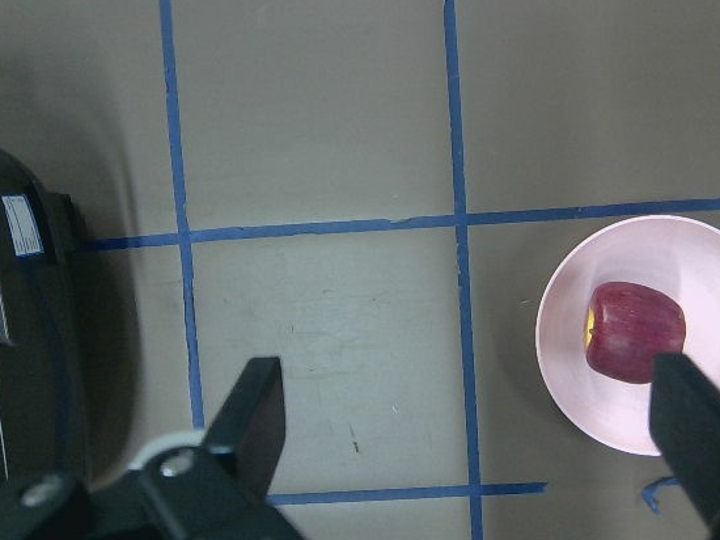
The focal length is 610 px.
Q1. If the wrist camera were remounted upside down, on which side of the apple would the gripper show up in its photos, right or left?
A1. right

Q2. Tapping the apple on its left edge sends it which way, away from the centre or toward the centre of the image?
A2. away from the centre

